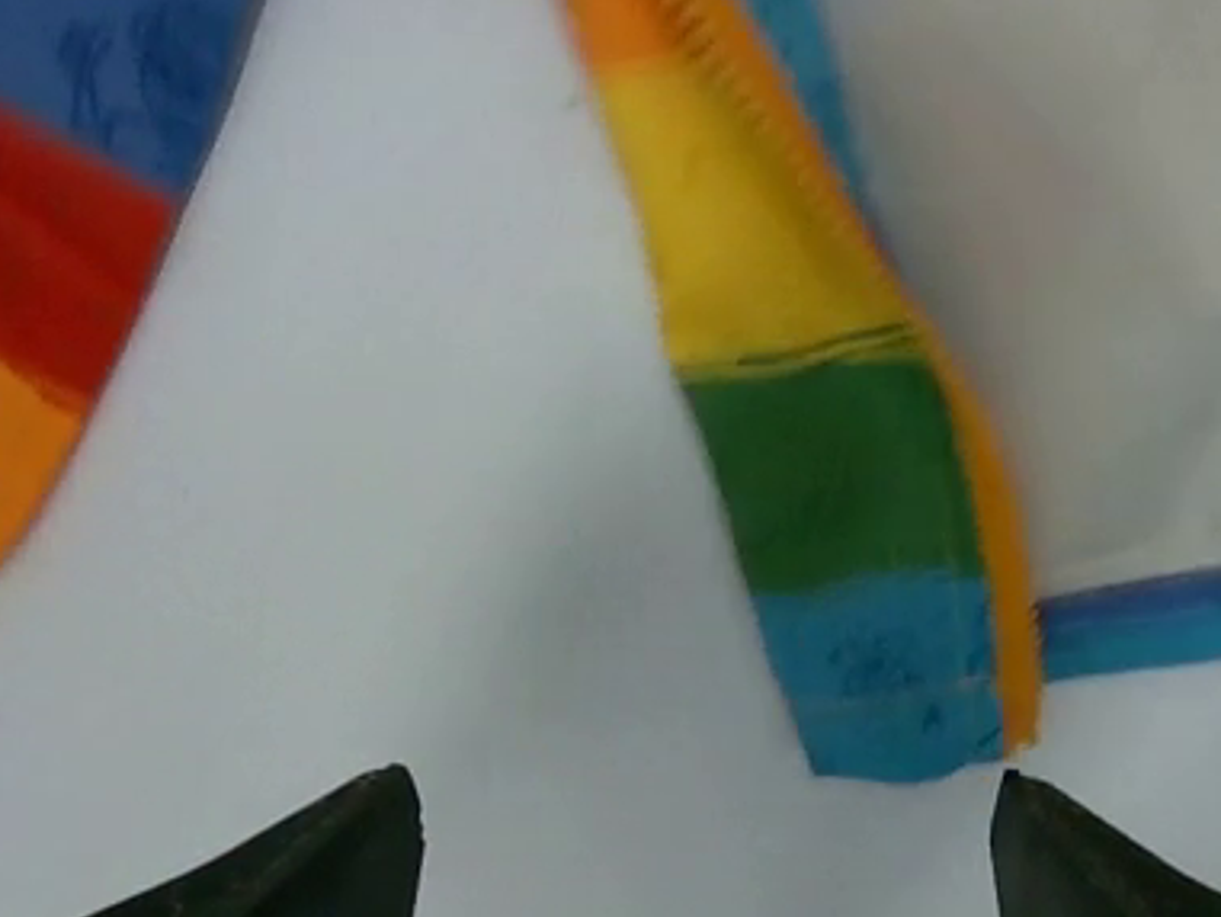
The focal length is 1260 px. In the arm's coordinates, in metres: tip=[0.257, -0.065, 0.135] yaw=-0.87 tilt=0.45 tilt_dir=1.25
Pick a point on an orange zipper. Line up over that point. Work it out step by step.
Orange zipper: pixel (716, 36)
Going straight down, the gripper lands at: (870, 458)
Gap right in the picture ≈ -0.027 m
Gap up in the picture ≈ 0.078 m
Picture right, in the arm's axes = (cos(yaw), sin(yaw)) = (cos(-0.87), sin(-0.87)) = (0.645, -0.764)
Picture up, in the arm's axes = (-sin(yaw), cos(yaw)) = (0.764, 0.645)
Move = gap right × picture right + gap up × picture up = -0.027 × (0.645, -0.764) + 0.078 × (0.764, 0.645) = (0.042, 0.071) m
New position = tip + move = (0.257, -0.065) + (0.042, 0.071) = (0.299, 0.006) m
Distance to move = √(0.042² + 0.071²) = 0.082 m
Lined up before the move (within 0.02 m)? 0.082 ≥ 0.02, so no
